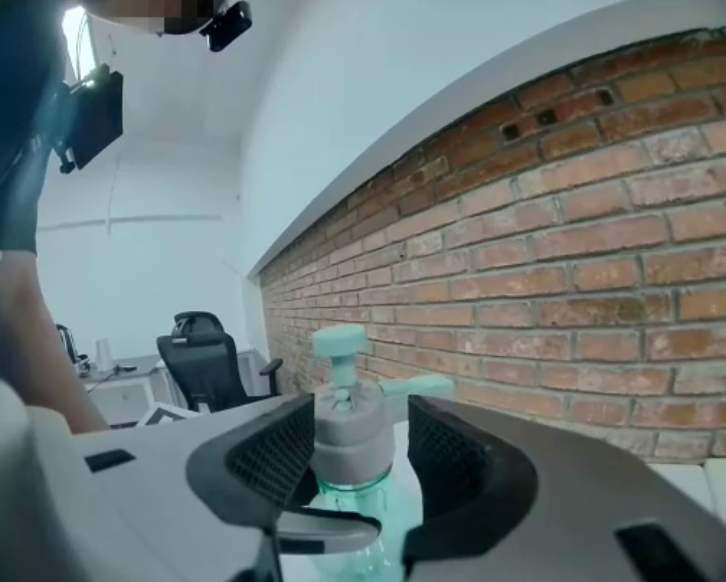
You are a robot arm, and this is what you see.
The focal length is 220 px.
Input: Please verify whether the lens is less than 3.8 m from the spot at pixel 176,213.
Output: Yes.
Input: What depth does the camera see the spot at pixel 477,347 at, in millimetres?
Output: 435
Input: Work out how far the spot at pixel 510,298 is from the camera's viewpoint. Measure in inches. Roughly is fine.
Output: 15
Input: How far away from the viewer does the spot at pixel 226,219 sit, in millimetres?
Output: 2103
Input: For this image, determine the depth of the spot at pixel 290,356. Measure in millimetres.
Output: 1508
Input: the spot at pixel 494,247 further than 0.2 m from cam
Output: Yes.
